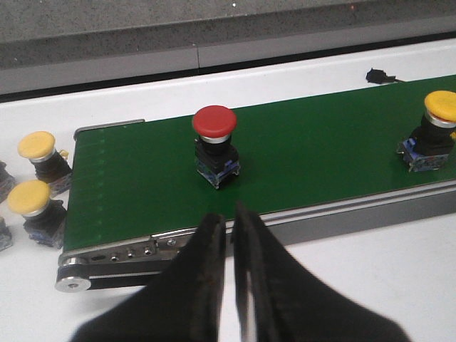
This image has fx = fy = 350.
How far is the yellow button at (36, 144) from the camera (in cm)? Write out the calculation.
True span ~ 3.6 cm
Endpoints: (18, 144), (53, 144)
Span in pixels = 53 - 18 = 35 px
Distance = focal length * true span / span in pixels = 350 * 3.6 / 35 = 36.0 cm
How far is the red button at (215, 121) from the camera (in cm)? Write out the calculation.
True span ~ 3.7 cm
Endpoints: (192, 121), (236, 121)
Span in pixels = 236 - 192 = 44 px
Distance = focal length * true span / span in pixels = 350 * 3.7 / 44 = 29.4 cm
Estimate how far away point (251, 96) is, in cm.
53.6
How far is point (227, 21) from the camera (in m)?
0.512
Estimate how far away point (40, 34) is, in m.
0.483
